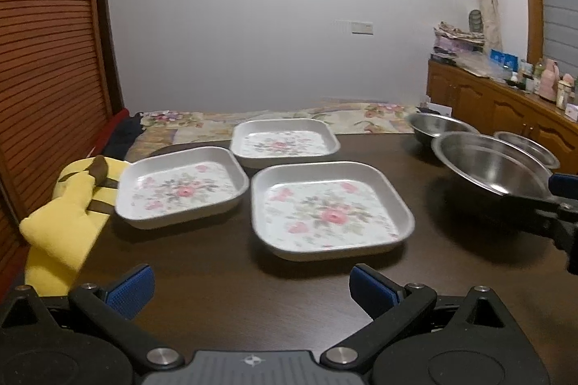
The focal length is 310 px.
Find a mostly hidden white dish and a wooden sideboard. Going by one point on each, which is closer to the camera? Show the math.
Mostly hidden white dish: pixel (178, 187), depth: about 38.4 cm
Wooden sideboard: pixel (481, 102), depth: about 142.3 cm
Compare the depths: 38.4 < 142.3
Closer: mostly hidden white dish
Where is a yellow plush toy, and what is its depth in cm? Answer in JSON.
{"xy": [60, 231], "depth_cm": 41.0}
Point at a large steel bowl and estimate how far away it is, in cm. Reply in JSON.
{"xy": [423, 121], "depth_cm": 45.9}
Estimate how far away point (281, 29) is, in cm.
190.5
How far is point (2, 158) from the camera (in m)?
0.569
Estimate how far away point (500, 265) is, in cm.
21.9
